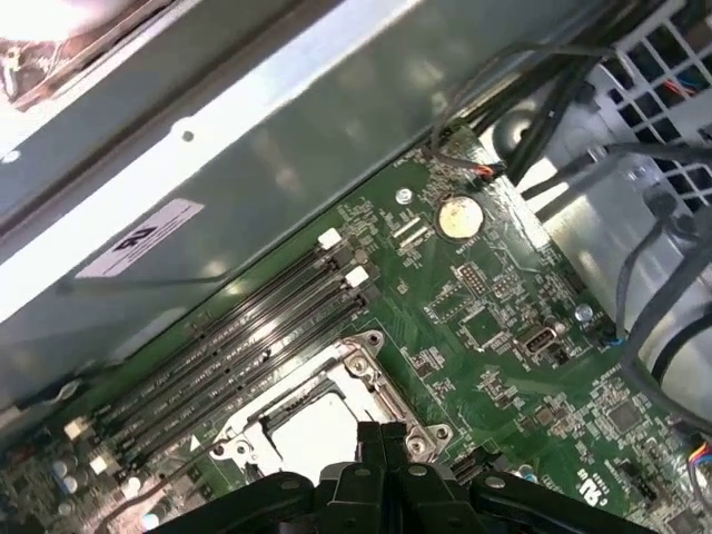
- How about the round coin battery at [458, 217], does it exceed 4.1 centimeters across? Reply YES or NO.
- NO
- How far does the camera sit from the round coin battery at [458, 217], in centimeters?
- 20.3 centimeters
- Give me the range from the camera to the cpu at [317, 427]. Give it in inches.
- 8.1 inches
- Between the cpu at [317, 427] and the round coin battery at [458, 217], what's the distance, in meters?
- 0.117 meters
